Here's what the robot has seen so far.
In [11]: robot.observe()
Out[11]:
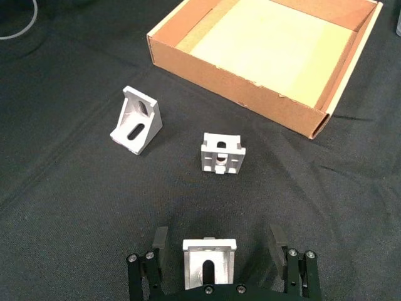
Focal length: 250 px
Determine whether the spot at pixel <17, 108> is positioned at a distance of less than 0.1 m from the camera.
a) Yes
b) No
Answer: b) No
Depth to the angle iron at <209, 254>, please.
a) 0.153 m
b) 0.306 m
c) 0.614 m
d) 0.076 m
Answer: a) 0.153 m
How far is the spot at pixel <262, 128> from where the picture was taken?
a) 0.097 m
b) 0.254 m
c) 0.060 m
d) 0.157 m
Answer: b) 0.254 m
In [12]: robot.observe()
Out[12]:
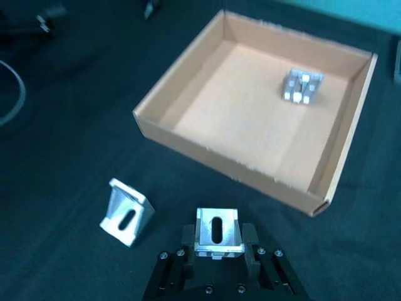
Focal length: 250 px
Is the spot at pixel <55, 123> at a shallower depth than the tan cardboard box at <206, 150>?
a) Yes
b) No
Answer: b) No
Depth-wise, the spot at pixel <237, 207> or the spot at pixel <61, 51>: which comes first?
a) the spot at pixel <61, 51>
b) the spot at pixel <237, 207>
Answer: b) the spot at pixel <237, 207>
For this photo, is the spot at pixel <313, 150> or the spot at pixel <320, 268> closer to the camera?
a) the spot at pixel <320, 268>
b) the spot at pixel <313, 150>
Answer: a) the spot at pixel <320, 268>
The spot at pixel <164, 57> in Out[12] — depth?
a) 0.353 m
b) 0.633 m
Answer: a) 0.353 m
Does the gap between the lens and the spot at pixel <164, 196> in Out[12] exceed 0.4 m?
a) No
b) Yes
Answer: a) No
